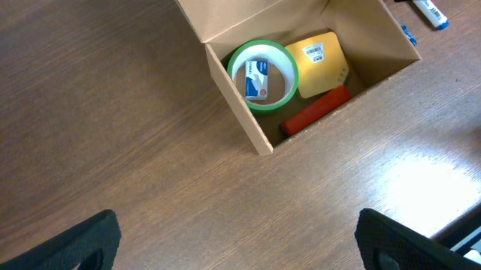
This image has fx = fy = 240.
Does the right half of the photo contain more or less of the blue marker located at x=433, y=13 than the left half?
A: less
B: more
B
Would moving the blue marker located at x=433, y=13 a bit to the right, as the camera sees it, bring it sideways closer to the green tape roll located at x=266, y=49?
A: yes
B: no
B
